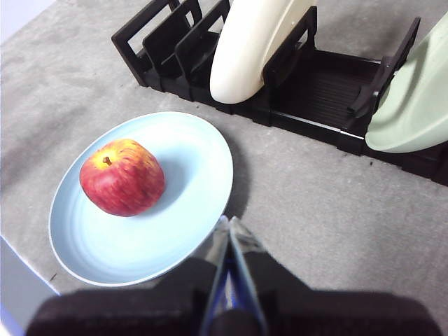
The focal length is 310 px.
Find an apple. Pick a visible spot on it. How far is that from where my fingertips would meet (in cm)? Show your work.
Where the fingertips would meet: pixel (229, 227), depth ≈ 13.4 cm
Apple: pixel (122, 177), depth ≈ 27.8 cm
Forward = object depth - fingertip depth = 27.8 - 13.4 = 14.4 cm
Right of the fingertips ≈ -9.4 cm
Down from the fingertips ≈ -1.7 cm
Total distance = √(forward² + right² + down²) = √(14.4² + (-9.4)² + (-1.7)²) = 17.3 cm
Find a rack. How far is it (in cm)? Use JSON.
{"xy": [315, 92], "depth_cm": 35.9}
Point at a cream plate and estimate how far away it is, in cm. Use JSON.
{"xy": [248, 45], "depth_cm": 23.8}
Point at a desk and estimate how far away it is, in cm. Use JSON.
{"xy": [322, 203], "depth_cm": 28.7}
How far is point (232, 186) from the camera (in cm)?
32.2
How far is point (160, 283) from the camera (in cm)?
8.1
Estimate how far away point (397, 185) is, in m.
0.278
